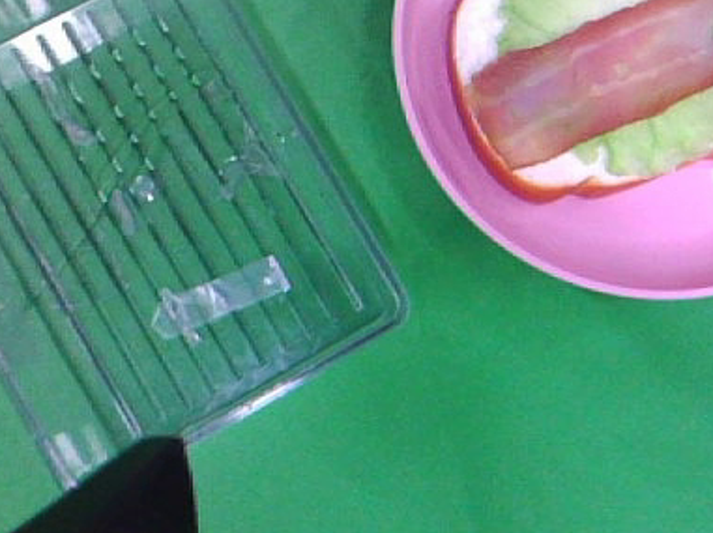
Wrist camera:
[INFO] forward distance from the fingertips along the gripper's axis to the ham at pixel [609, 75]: 26.2 centimeters
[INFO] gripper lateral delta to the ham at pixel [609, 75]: Right: 5.5 centimeters
